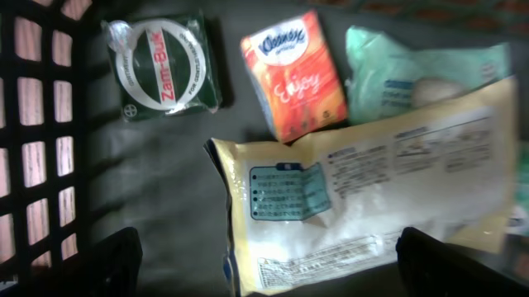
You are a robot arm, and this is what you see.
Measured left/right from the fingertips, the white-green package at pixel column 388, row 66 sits 8.1 centimetres to the right.
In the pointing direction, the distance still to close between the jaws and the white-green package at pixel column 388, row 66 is 11.2 centimetres.
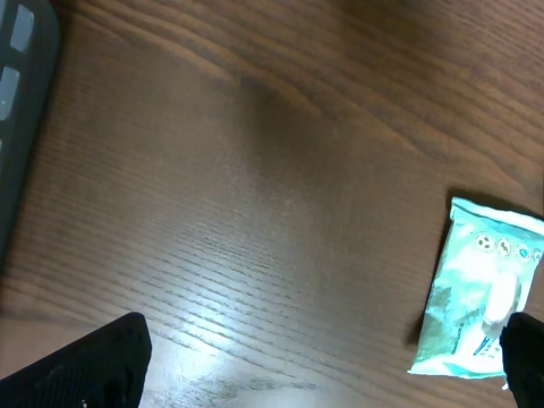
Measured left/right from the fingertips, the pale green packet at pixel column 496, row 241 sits 11.6 centimetres to the right.
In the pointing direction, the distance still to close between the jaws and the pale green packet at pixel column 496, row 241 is 13.8 centimetres.
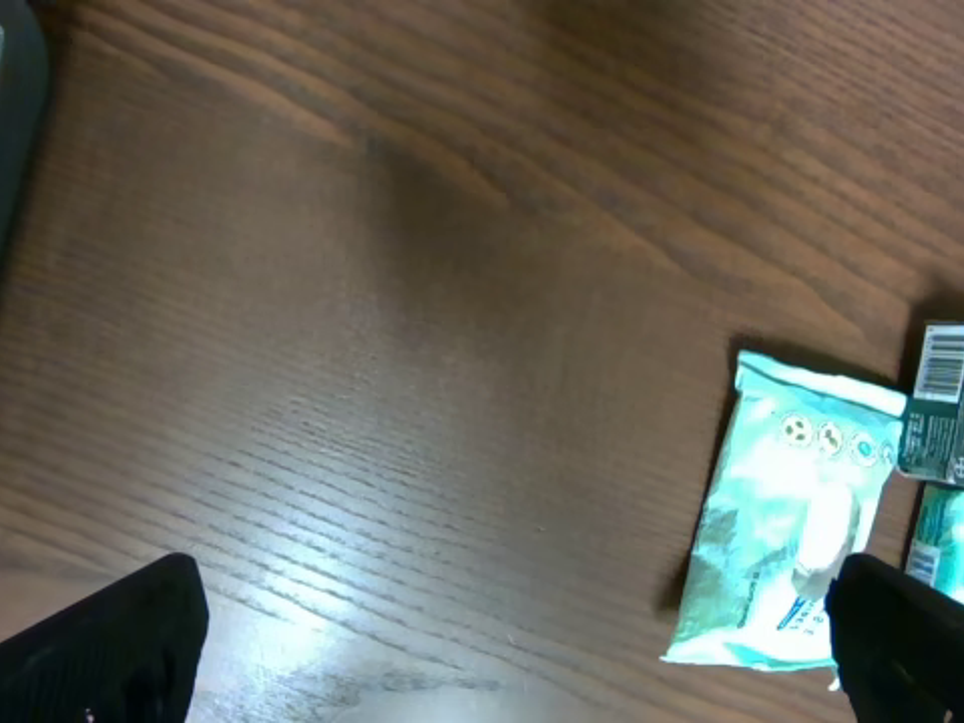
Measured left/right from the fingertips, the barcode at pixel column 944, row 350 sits 17.4 centimetres to the right.
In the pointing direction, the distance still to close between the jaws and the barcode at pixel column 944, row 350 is 16.5 centimetres.
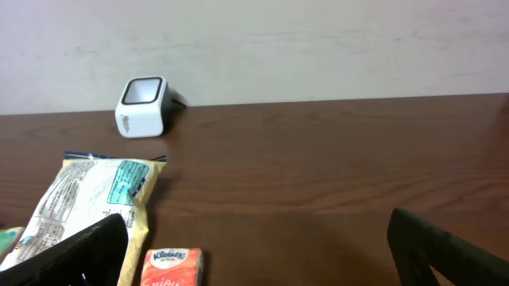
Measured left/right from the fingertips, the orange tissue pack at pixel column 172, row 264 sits 7.1 centimetres to the left.
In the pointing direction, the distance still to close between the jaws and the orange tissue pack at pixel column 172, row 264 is 8.9 centimetres.
